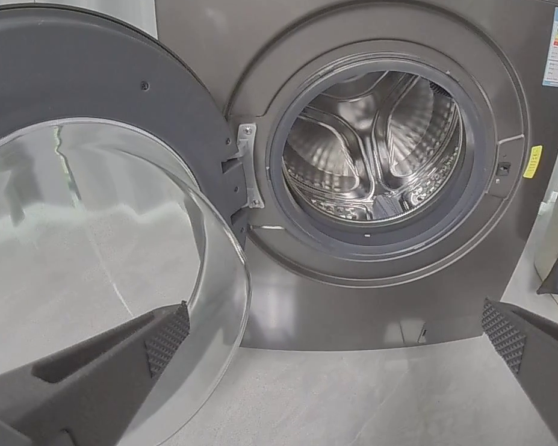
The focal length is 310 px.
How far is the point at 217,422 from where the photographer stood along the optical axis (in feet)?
1.919

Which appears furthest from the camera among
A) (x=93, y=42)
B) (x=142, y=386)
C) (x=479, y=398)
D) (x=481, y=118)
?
(x=479, y=398)

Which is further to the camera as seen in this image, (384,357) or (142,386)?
(384,357)

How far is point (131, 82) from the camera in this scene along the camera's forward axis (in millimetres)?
234

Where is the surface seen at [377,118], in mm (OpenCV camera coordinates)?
(212, -224, 631)

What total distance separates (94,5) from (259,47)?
2.659 feet

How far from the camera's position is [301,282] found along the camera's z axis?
554 mm

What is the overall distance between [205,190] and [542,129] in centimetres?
46.7

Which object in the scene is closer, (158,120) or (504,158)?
(158,120)

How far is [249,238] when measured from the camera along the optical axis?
0.501m

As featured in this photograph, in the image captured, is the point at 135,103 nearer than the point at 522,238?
Yes

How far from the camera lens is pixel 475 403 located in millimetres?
539

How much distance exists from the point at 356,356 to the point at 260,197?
443 mm

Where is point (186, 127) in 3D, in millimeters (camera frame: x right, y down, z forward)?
(-94, -92, 302)

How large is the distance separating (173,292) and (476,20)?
18.83 inches

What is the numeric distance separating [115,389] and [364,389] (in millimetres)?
657

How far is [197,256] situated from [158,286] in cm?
5.5

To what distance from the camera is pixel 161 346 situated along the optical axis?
97mm

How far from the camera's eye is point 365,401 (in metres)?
0.596

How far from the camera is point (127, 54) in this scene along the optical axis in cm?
22.0

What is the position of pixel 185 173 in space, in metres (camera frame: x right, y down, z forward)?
(-0.099, -0.049, 0.323)

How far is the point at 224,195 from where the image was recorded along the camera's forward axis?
1.251ft

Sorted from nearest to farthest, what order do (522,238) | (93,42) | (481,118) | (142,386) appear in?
(142,386), (93,42), (481,118), (522,238)
